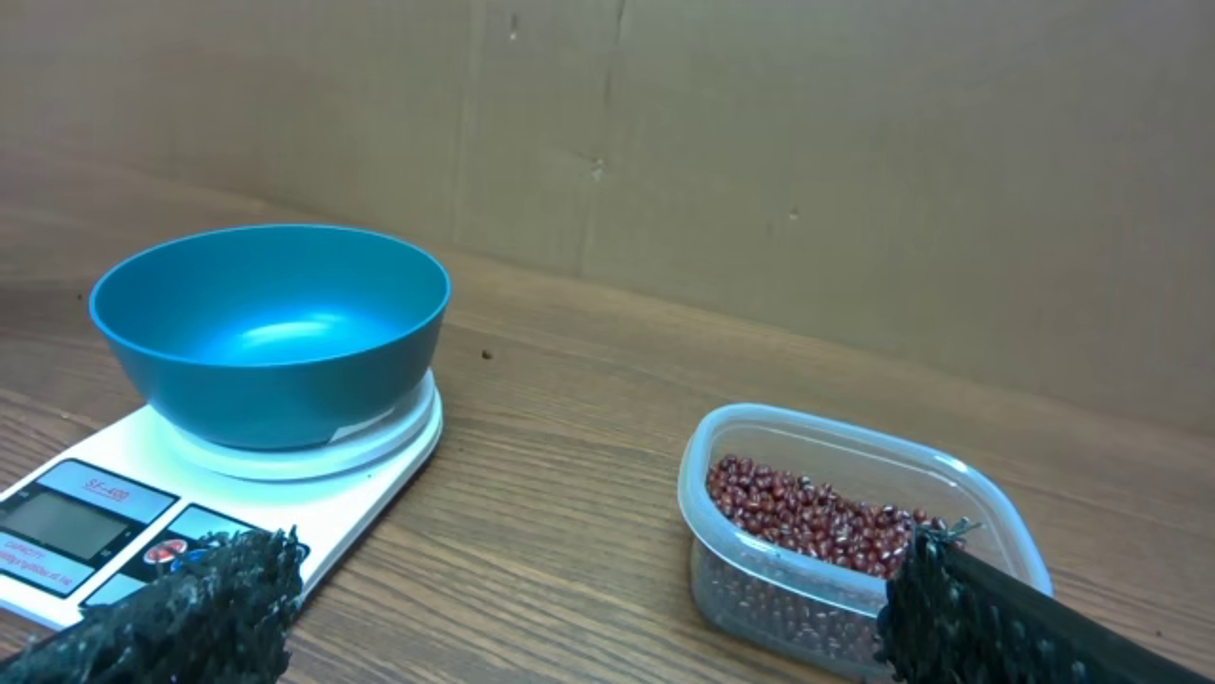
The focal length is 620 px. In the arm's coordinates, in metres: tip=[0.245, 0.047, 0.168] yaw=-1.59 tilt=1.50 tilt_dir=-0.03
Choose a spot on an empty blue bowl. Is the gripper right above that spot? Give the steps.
Empty blue bowl: pixel (268, 323)
Going straight down, the gripper lands: below the image
Offset right in the image ≈ -0.194 m
Offset up in the image ≈ 0.275 m
Image right, in the arm's axes = (cos(yaw), sin(yaw)) = (cos(-1.59), sin(-1.59)) = (-0.019, -1.000)
Image up, in the arm's axes = (-sin(yaw), cos(yaw)) = (1.000, -0.019)
Move = offset right × image right + offset up × image up = -0.194 × (-0.019, -1.000) + 0.275 × (1.000, -0.019) = (0.279, 0.189) m
Goal = tip + move = (0.245, 0.047) + (0.279, 0.189) = (0.524, 0.236) m
Length of the move = √(0.279² + 0.189²) = 0.337 m
Lined up (within 0.02 m)? 0.337 ≥ 0.02, so no
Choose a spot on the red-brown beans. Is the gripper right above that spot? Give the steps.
Red-brown beans: pixel (817, 512)
Going straight down, the gripper lands: below the image
Offset right in the image ≈ 0.131 m
Offset up in the image ≈ 0.169 m
Image right, in the arm's axes = (cos(yaw), sin(yaw)) = (cos(-1.59), sin(-1.59)) = (-0.019, -1.000)
Image up, in the arm's axes = (-sin(yaw), cos(yaw)) = (1.000, -0.019)
Move = offset right × image right + offset up × image up = 0.131 × (-0.019, -1.000) + 0.169 × (1.000, -0.019) = (0.167, -0.134) m
Goal = tip + move = (0.245, 0.047) + (0.167, -0.134) = (0.412, -0.087) m
Length of the move = √(0.167² + (-0.134)²) = 0.214 m
Lined up (within 0.02 m)? 0.214 ≥ 0.02, so no
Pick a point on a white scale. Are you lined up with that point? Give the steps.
White scale: pixel (114, 513)
Going straight down, the gripper lands: below the image
Offset right in the image ≈ -0.202 m
Offset up in the image ≈ 0.138 m
Image right, in the arm's axes = (cos(yaw), sin(yaw)) = (cos(-1.59), sin(-1.59)) = (-0.019, -1.000)
Image up, in the arm's axes = (-sin(yaw), cos(yaw)) = (1.000, -0.019)
Move = offset right × image right + offset up × image up = -0.202 × (-0.019, -1.000) + 0.138 × (1.000, -0.019) = (0.142, 0.199) m
Goal = tip + move = (0.245, 0.047) + (0.142, 0.199) = (0.387, 0.246) m
Length of the move = √(0.142² + 0.199²) = 0.244 m
Lined up (within 0.02 m)? 0.244 ≥ 0.02, so no
